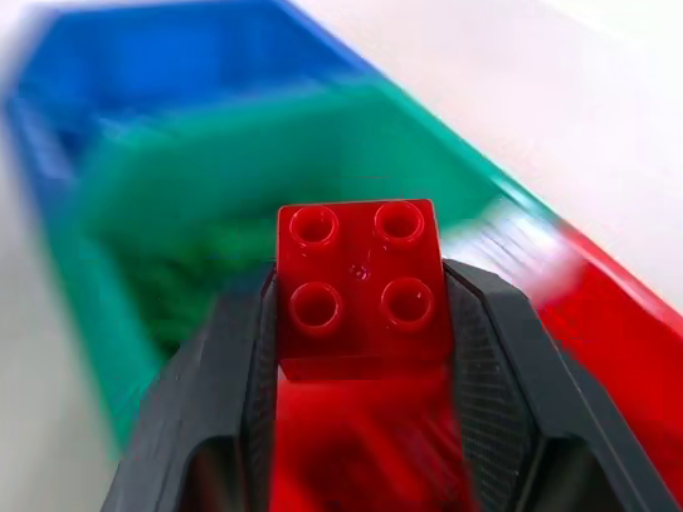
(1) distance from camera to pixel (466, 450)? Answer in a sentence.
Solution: From the lens, pixel (466, 450) is about 3.1 in away.
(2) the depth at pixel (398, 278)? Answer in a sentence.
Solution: Pixel (398, 278) has a depth from the camera of 3.4 in.
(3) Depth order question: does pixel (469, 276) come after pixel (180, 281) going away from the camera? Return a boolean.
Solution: false
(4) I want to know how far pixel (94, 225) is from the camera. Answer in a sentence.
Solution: Pixel (94, 225) is at a depth of 7.8 in.
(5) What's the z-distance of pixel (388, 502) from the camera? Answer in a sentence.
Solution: Pixel (388, 502) appears at a camera distance of 6.2 in.
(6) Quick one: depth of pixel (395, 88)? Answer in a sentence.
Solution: The range from the camera to pixel (395, 88) is 10.0 in.
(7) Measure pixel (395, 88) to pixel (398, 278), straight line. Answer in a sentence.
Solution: The distance separating pixel (395, 88) and pixel (398, 278) is roughly 7.5 in.
